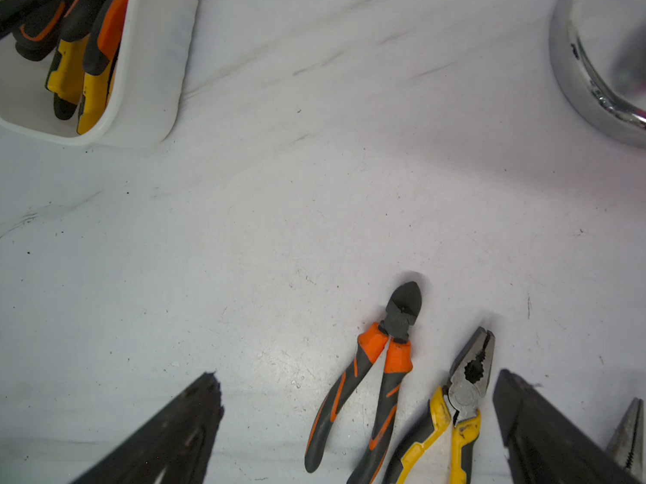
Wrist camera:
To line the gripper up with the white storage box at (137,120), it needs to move 7.3 in left.
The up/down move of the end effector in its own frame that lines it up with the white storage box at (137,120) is 2.1 in up.
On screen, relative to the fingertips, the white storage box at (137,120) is higher.
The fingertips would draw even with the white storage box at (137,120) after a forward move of 7.2 in.
